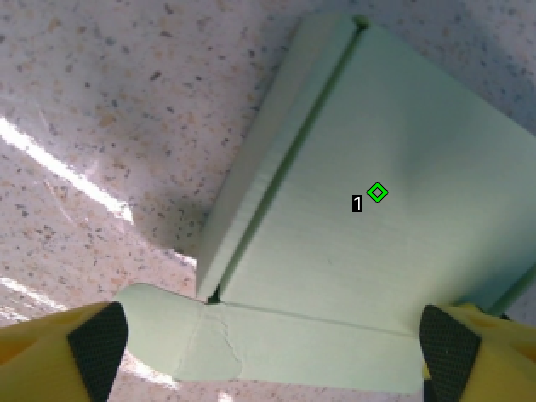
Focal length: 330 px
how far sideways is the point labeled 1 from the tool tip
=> right by 3.7 cm
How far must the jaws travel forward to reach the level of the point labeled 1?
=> ~3.8 cm
